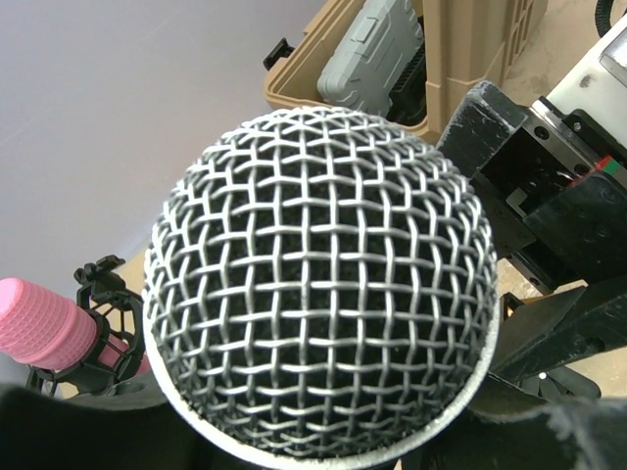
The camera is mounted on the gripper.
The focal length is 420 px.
1. Range to pixel 135,355? Give it in m.
0.309
2. Please tell me the depth of pixel 480,173 as seen from the camera. Give it in m.
0.162
3. depth of pixel 349,33
Give it in m.
0.573
4. Could you estimate how far pixel 104,357 is from the camera? Give it in m.
0.300
5. Estimate the distance between the camera and pixel 424,164. Give it in m.
0.066
